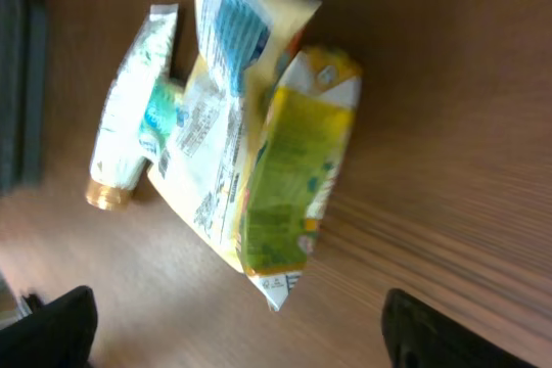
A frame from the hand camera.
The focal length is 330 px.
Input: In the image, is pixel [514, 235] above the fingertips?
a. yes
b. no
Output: a
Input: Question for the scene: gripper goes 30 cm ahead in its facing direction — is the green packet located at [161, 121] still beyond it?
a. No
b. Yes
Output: a
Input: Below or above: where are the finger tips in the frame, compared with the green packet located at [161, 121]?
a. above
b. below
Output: b
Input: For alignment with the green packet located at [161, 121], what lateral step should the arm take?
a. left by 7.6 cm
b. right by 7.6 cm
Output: a
